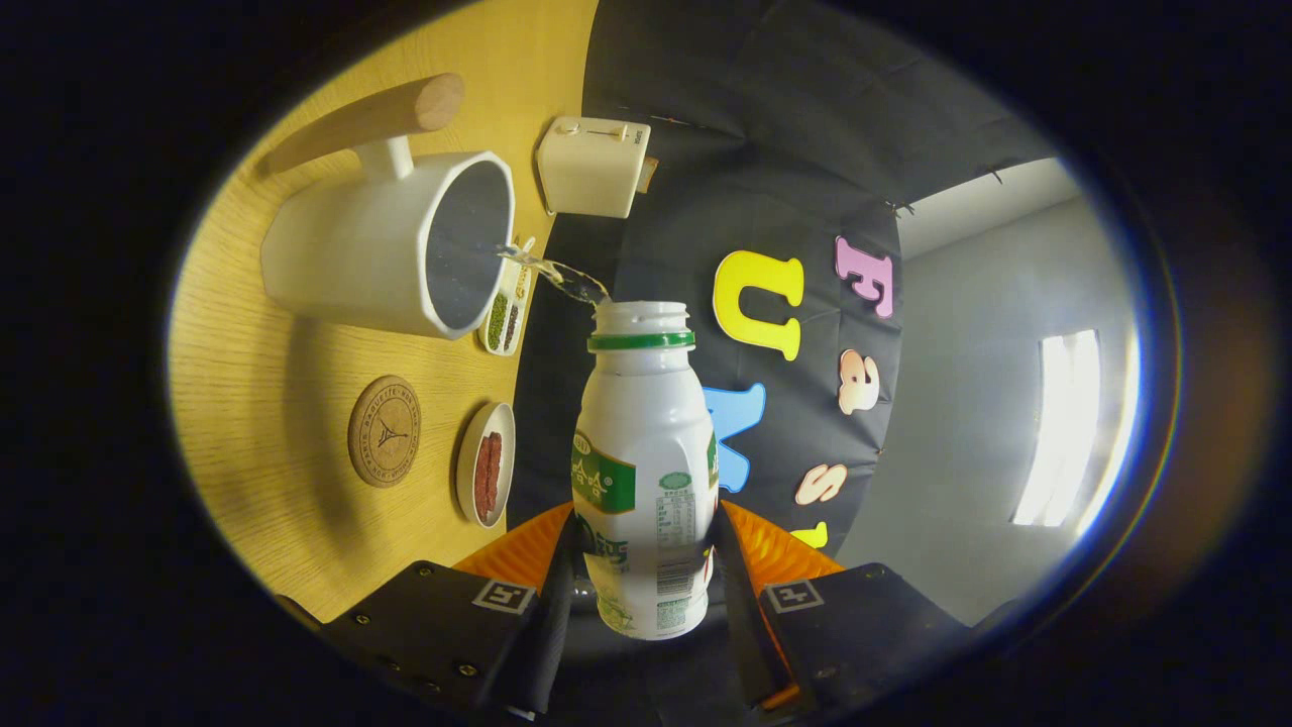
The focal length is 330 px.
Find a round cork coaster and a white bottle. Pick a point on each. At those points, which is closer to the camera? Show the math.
Round cork coaster: pixel (384, 417), depth ~ 18.3 cm
White bottle: pixel (643, 457), depth ~ 10.0 cm
Depths: 10.0 < 18.3
Closer: white bottle
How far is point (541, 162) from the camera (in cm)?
39.0
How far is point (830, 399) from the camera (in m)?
1.051
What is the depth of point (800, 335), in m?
0.999
